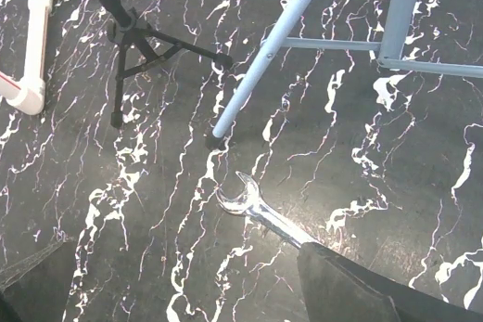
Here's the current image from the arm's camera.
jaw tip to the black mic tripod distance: 35.5 cm.
